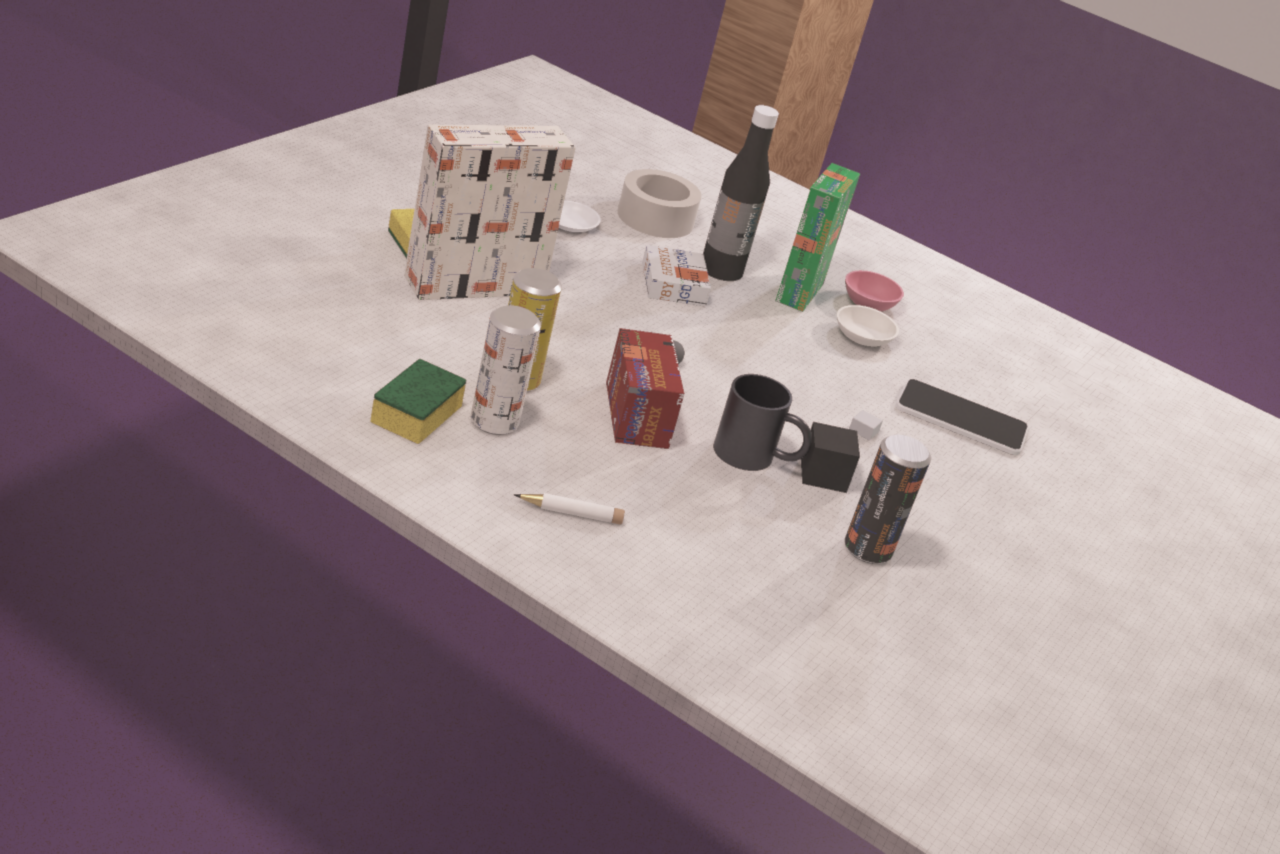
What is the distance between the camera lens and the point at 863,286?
2.108 meters

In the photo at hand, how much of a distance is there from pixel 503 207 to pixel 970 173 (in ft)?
9.163

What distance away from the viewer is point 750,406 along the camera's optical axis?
1.664 meters

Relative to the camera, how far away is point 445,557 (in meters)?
1.511

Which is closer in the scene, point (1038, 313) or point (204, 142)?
point (1038, 313)

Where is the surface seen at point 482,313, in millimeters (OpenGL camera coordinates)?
(-187, 135, -1855)

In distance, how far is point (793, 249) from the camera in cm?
199.6

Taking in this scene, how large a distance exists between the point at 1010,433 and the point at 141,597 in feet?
4.201

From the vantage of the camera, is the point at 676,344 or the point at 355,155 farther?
the point at 355,155

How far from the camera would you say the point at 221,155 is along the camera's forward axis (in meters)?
2.033

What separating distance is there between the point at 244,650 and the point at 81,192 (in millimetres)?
1374

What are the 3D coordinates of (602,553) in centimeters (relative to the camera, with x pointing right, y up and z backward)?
(-3.7, -12.5, -153.6)

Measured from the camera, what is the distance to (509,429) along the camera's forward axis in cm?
165.7

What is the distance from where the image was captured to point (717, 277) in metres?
2.054

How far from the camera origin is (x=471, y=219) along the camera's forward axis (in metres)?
1.810

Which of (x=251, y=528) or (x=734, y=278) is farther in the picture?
(x=251, y=528)

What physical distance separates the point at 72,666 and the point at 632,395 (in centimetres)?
100.0
